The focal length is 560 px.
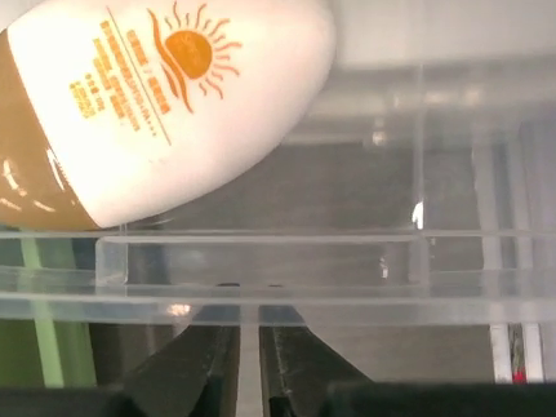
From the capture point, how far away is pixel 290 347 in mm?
98

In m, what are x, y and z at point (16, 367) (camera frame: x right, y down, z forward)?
(-0.092, 0.056, 0.191)

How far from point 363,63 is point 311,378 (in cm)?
9.6

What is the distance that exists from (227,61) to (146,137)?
0.087 feet

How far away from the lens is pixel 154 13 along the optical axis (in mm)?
131

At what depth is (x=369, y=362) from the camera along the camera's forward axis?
0.954 feet

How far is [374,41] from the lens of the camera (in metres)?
0.152

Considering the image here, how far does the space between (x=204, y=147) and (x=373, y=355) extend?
194 mm

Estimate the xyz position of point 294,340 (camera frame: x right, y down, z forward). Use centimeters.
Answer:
(0.3, 2.5, 10.3)

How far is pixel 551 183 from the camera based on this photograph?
280 mm

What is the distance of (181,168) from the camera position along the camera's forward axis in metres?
0.135

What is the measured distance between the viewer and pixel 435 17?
5.98 inches

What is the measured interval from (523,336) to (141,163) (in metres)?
0.241

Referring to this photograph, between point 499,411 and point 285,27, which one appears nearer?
point 499,411

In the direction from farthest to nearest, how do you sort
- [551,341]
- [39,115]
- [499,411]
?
[551,341]
[39,115]
[499,411]

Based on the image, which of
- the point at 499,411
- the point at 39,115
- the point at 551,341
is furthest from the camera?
the point at 551,341

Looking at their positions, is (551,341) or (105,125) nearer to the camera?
(105,125)

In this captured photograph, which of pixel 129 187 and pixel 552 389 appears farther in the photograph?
pixel 129 187

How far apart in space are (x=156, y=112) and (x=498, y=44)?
0.093m

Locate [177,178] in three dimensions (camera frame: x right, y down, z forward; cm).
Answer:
(-2.5, -0.7, 13.6)

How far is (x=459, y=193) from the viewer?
0.291 meters

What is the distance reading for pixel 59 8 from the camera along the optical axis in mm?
130

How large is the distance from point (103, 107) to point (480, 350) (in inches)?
9.47
